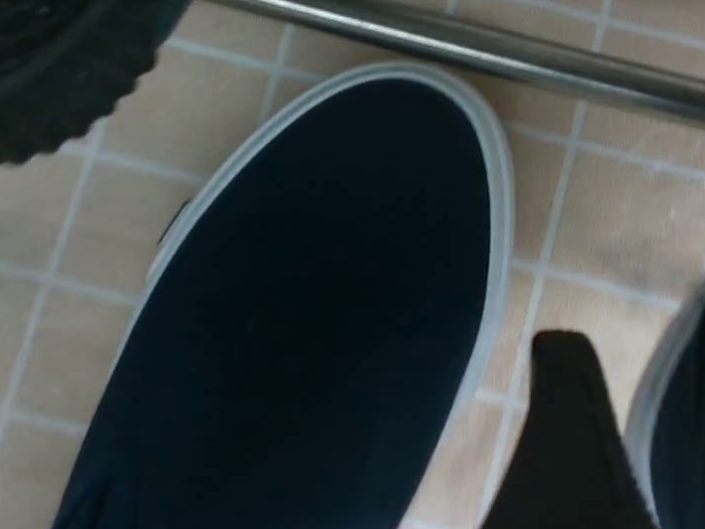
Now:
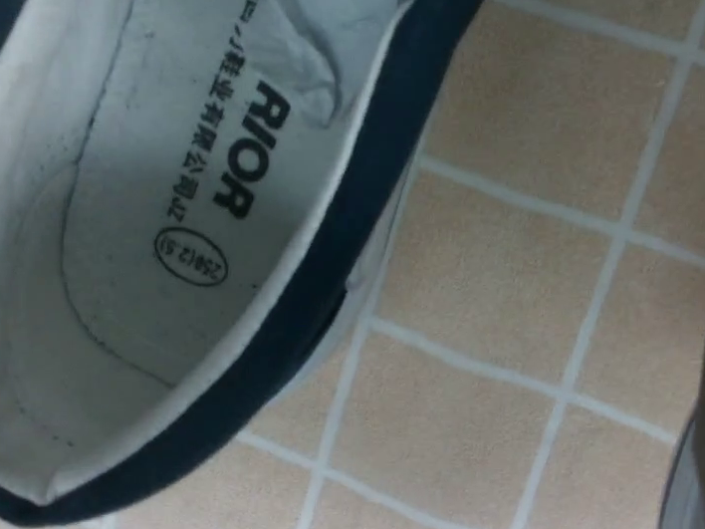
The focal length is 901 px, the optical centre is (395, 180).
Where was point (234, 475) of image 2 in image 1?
out of view
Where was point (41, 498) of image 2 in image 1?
out of view
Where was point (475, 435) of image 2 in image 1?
out of view
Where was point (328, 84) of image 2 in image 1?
out of view
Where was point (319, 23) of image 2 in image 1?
out of view
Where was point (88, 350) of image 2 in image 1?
out of view
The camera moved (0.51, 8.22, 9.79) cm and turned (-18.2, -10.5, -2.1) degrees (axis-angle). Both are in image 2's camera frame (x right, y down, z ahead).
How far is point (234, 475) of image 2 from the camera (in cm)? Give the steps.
Same point in image 1: out of view, so can't triangulate
Depth by eye ≈ 22.1 cm
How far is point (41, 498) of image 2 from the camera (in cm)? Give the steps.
Same point in image 1: out of view, so can't triangulate
Depth by eye ≈ 14.1 cm
